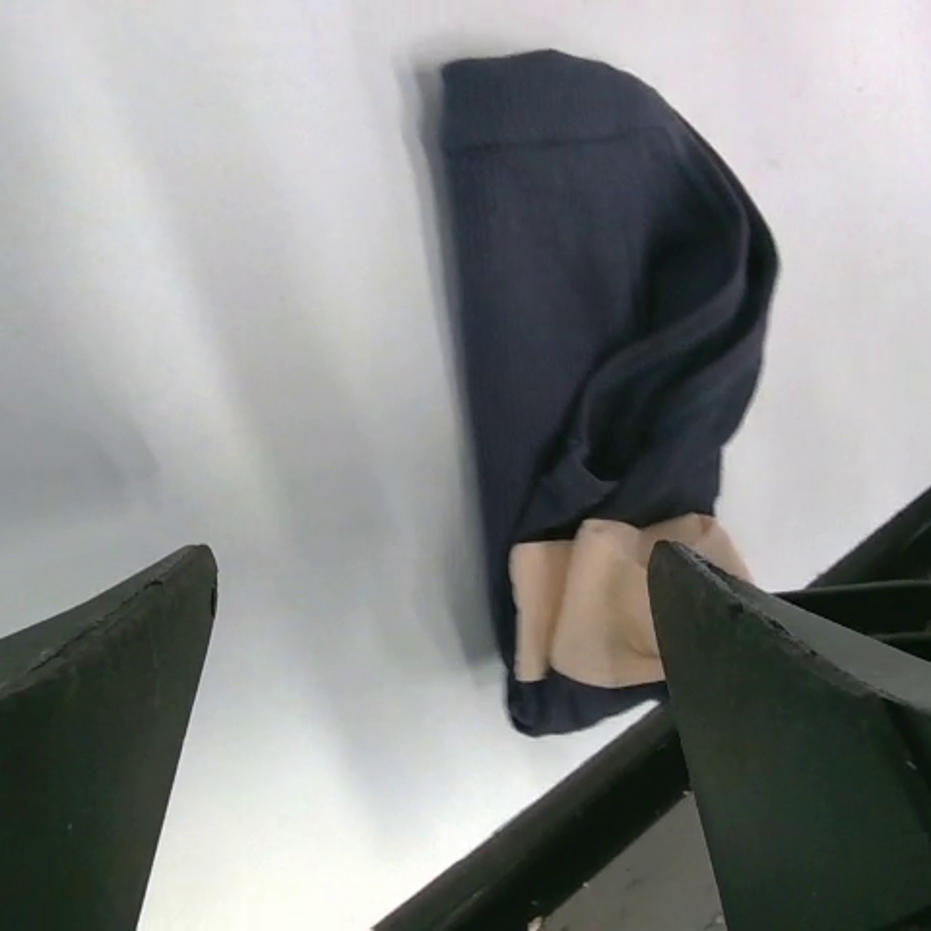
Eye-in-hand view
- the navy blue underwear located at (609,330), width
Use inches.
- The navy blue underwear located at (609,330): about 3.3 inches.
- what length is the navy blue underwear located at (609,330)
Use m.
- Looks like 0.167 meters.
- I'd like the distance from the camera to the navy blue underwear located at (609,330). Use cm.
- It's about 20.8 centimeters away.
